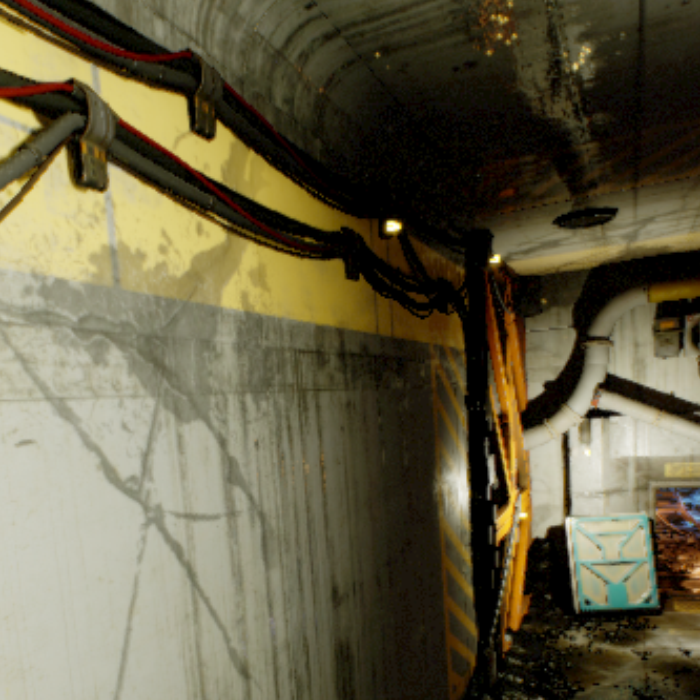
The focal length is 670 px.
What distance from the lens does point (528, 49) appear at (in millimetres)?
5349

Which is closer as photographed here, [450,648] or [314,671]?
[314,671]

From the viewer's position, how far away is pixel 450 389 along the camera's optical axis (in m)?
8.68

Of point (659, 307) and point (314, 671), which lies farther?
point (659, 307)

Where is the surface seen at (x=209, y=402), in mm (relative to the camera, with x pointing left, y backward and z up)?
(768, -3595, -305)

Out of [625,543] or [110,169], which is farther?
[625,543]

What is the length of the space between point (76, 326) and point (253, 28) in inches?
94.9

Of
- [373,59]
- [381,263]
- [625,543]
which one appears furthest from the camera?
[625,543]

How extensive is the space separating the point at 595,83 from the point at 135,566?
5245mm

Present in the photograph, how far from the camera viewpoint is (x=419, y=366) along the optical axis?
744 centimetres

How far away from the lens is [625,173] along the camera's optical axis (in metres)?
8.58

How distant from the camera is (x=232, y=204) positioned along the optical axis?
389 cm

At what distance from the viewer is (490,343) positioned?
12.2m

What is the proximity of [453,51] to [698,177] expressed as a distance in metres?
5.18

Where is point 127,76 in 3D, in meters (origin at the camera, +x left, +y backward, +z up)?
(1.02, -3.26, 1.19)

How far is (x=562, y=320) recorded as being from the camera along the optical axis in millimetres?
15189

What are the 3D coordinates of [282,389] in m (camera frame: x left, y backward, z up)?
(0.45, -4.41, -0.29)

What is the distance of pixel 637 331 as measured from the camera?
14.6 m

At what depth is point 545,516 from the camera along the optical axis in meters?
15.0

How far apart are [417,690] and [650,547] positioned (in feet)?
29.9

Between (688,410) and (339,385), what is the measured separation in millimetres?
11273

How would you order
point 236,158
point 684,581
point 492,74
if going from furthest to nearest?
point 684,581
point 492,74
point 236,158

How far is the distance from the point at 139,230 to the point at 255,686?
2.60 metres
